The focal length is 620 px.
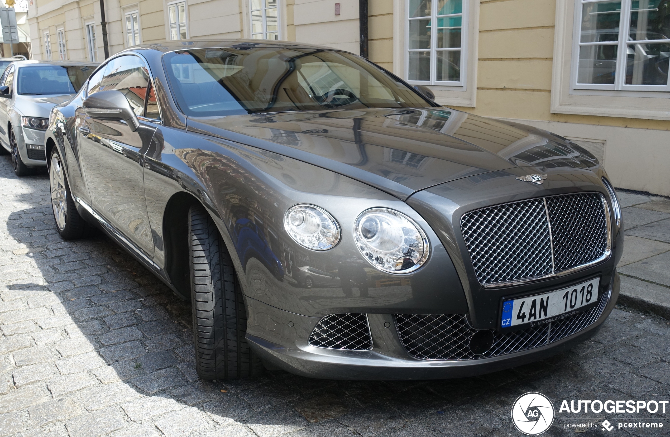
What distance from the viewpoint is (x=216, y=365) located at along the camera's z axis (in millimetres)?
2600

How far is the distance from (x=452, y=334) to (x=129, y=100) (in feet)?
7.91

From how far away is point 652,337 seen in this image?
3.11m

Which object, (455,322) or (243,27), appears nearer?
(455,322)

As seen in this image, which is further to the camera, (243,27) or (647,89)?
(243,27)

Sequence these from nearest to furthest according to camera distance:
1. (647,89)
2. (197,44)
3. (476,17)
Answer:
1. (197,44)
2. (647,89)
3. (476,17)

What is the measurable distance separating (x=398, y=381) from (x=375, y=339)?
0.49 m

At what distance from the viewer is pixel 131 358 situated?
298 cm

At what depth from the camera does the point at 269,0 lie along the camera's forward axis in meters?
11.8

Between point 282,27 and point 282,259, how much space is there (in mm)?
9821

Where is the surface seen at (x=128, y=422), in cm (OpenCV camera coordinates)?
(-80, 80, 240)

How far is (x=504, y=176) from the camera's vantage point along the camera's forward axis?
2.34 m

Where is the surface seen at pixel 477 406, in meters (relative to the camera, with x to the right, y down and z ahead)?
(0.57, 0.75, 2.46)

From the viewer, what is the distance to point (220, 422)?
239cm

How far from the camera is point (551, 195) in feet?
7.72

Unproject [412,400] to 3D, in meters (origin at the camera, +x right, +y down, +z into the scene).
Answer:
(0.32, 0.74, 2.53)

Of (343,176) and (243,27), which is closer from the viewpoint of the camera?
(343,176)

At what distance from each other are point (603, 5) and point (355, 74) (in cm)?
390

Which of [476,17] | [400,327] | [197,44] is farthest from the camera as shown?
[476,17]

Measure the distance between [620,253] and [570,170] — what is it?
48cm

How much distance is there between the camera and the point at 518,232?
88.7 inches

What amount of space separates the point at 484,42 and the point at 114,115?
5425mm

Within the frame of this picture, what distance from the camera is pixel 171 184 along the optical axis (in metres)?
2.85
